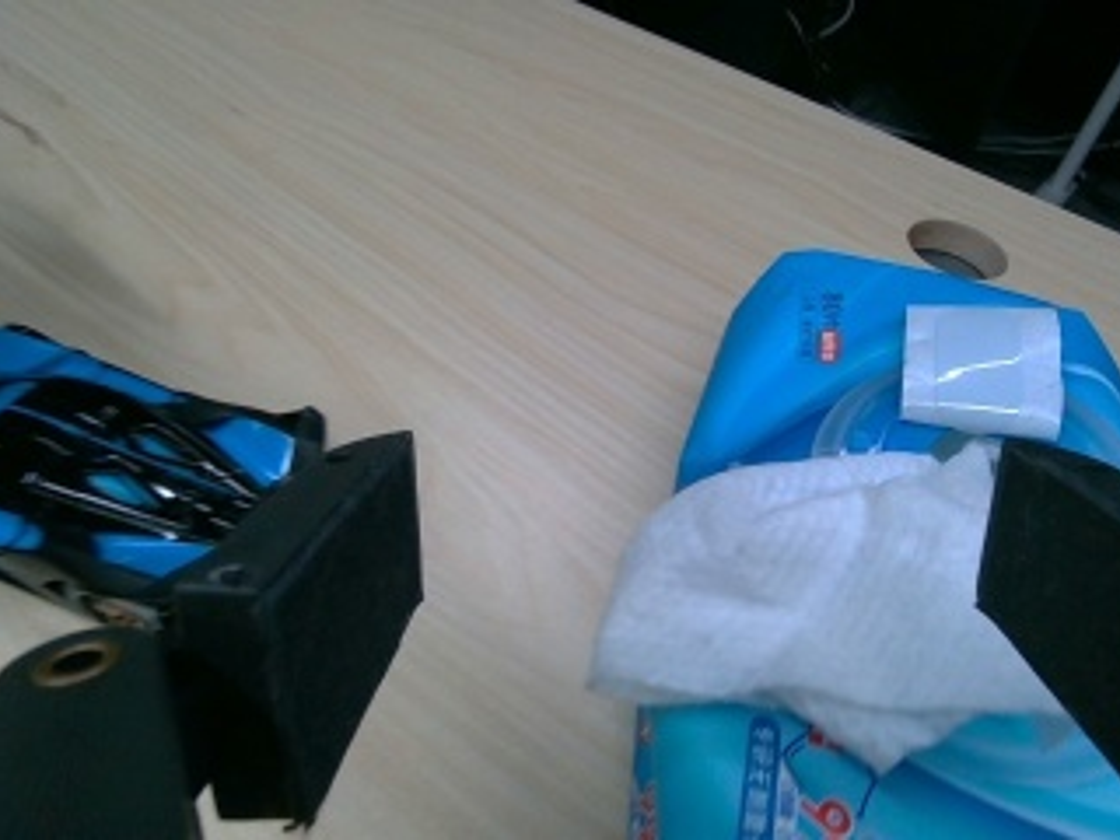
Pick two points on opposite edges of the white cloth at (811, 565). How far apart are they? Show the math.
Real span ~ 5.5 cm
Edges: (801, 465), (830, 736)
Span in the image = sqrt((830 - 801)**2 + (736 - 465)**2) = 273 px
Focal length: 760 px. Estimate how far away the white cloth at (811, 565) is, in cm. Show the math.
Depth = focal length * real span / span in the image = 760 * 5.5 / 273 = 15.3 cm
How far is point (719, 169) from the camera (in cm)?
39.5
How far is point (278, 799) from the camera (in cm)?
6.6
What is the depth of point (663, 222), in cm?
35.9
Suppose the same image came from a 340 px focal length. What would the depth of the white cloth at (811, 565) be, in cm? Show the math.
Depth = focal length * real span / span in the image = 340 * 5.5 / 273 = 6.8 cm
